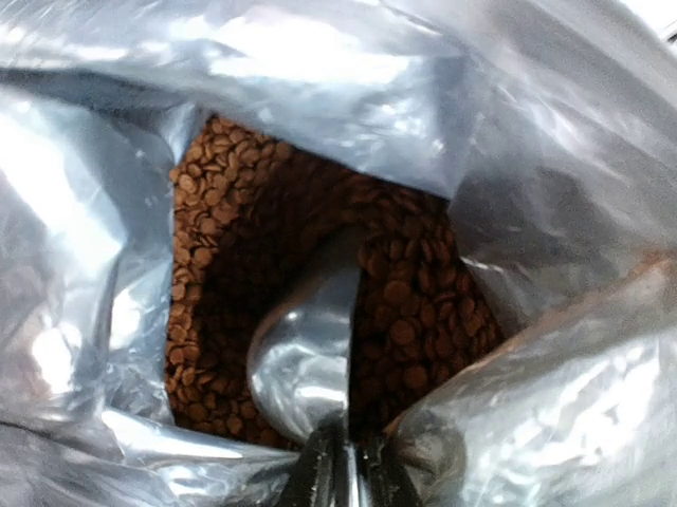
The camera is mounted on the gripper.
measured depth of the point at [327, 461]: 7.4 cm
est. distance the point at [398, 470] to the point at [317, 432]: 2.2 cm
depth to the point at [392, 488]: 6.4 cm
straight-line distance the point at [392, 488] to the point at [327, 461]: 1.7 cm
